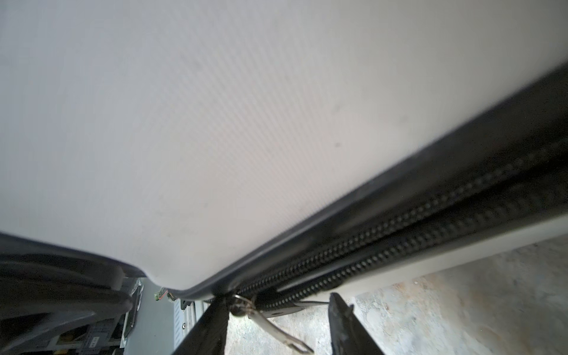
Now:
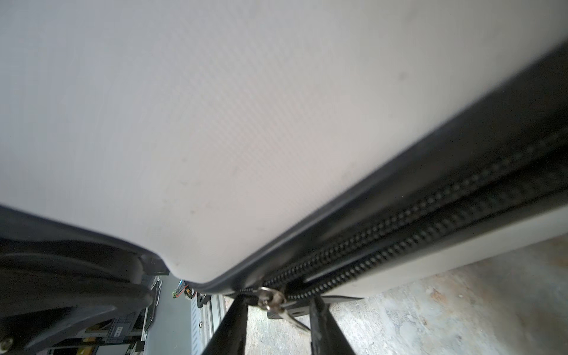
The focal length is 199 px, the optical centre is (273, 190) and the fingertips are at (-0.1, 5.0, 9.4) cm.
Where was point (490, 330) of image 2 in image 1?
[438, 310]
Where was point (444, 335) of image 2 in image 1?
[402, 317]
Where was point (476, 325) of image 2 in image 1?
[427, 307]
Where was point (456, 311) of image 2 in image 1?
[412, 296]
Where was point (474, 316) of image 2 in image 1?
[426, 299]
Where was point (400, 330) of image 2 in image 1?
[367, 316]
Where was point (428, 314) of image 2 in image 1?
[390, 300]
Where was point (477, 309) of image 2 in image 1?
[428, 293]
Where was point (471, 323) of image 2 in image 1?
[423, 305]
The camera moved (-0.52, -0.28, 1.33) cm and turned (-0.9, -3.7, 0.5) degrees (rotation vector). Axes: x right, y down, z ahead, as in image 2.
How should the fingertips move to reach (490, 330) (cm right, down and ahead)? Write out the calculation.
In image 1: (438, 310)
Lens distortion: small
With the camera's turn undone = (438, 310) rotated by (0.9, 3.7, -0.5) degrees = (460, 311)
Shift in x = 460 - 490 = -30 px
Pixels from centre = 460 - 273 = 187 px
Depth = (focal length × move right - pixels from centre × move ahead) / shift = (199 × (-0.52) - 187 × 1.33) / (-30) = (-103.48 - 248.71) / (-30) = -352.19 / (-30) = 11.7 cm
Right of the camera ≈ 12.9 cm
Down from the camera ≈ 7.7 cm
Offset = (right, down, depth) - fingertips = (12.9, 7.7, 11.7) - (-0.1, 5.0, 9.4) = (13.0, 2.7, 2.3) cm
Between the fingers? no
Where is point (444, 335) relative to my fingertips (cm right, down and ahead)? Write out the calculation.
In image 1: (402, 317)
Lens distortion: small
With the camera's turn undone = (402, 317) rotated by (0.9, 3.7, -0.5) degrees = (421, 317)
Shift in x = 421 - 444 = -23 px
Pixels from centre = 421 - 273 = 148 px
Depth = (focal length × move right - pixels from centre × move ahead) / shift = (199 × (-0.52) - 148 × 1.33) / (-23) = (-103.48 - 196.84) / (-23) = -300.32 / (-23) = 13.1 cm
Right of the camera ≈ 11.3 cm
Down from the camera ≈ 8.9 cm
Offset = (right, down, depth) - fingertips = (11.3, 8.9, 13.1) - (-0.1, 5.0, 9.4) = (11.4, 3.9, 3.7) cm
Between the fingers? no
